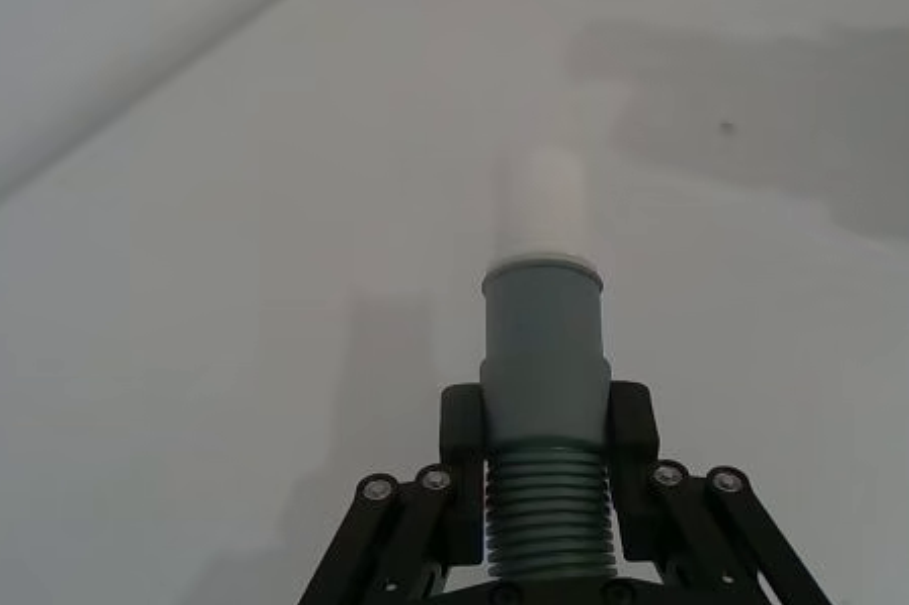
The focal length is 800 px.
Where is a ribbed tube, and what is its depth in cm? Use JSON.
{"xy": [547, 494], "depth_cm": 14.2}
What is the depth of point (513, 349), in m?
0.153
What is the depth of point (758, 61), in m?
0.276
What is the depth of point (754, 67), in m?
0.275
